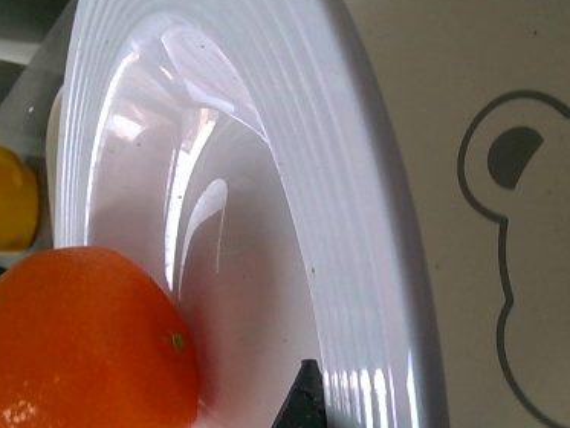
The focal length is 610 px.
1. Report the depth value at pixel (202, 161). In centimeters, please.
Approximately 17.5 cm.
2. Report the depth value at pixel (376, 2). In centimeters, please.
Approximately 20.4 cm.
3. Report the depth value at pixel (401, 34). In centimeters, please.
Approximately 19.5 cm.
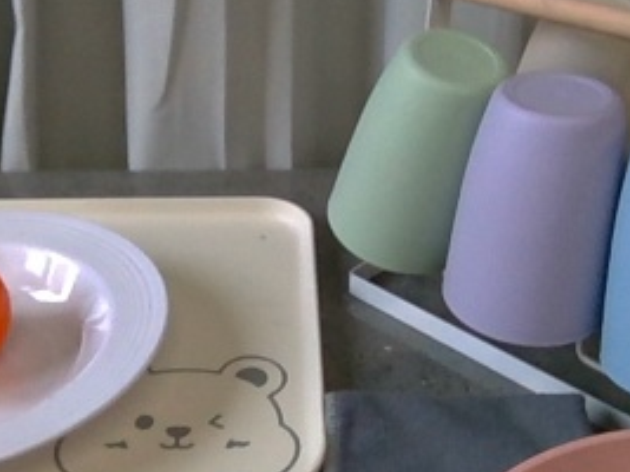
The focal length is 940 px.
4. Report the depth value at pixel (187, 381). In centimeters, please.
Approximately 48.3 cm.
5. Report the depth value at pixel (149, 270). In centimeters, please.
Approximately 51.5 cm.
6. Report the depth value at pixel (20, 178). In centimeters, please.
Approximately 68.6 cm.
